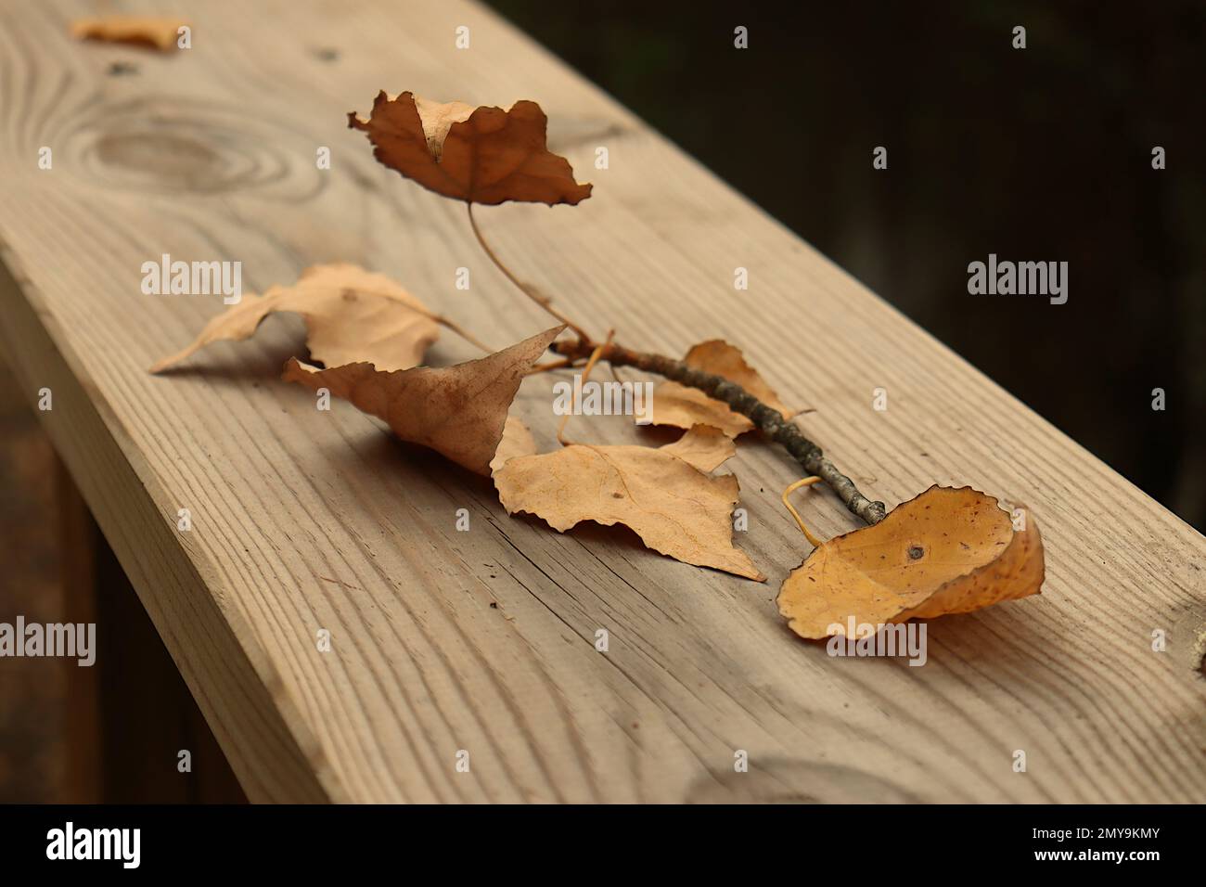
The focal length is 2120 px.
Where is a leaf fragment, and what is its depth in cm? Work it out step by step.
Position in the image: (334, 319)
Opposite edges: (151, 367), (433, 319)
Apparent size = sqrt((433 - 151)**2 + (367 - 319)**2) = 286 px
Real size ~ 4.7 cm
Depth = focal length * real size / apparent size = 2120 * 4.7 / 286 = 34.8 cm
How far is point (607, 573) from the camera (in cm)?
29.9
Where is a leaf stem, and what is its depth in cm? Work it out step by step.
Position in the image: (746, 409)
Opposite edges: (555, 341), (885, 508)
Apparent size = sqrt((885 - 555)**2 + (508 - 341)**2) = 370 px
Real size ~ 5.8 cm
Depth = focal length * real size / apparent size = 2120 * 5.8 / 370 = 33.2 cm
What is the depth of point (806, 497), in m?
0.318
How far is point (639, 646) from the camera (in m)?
0.284
